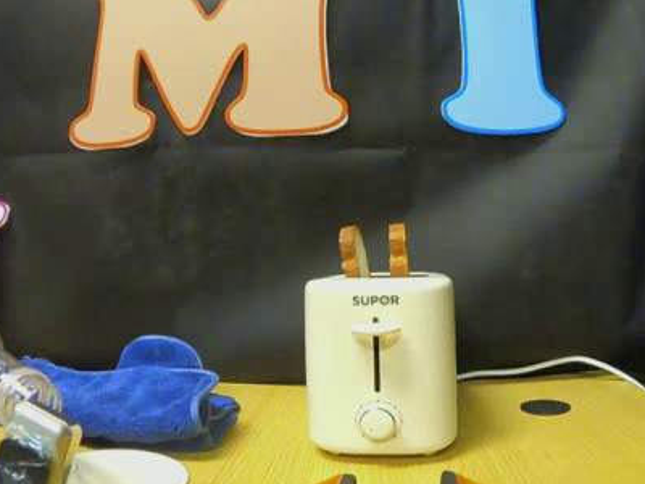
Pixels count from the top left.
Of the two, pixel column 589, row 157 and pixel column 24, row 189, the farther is pixel column 24, row 189.
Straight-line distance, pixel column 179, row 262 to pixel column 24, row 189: 28 cm.
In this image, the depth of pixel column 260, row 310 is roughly 70 cm.
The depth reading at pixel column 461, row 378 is 65 cm.
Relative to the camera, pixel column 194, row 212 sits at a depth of 68 cm.
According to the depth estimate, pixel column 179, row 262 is 69 cm from the camera.
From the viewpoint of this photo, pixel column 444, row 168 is 65 cm away.
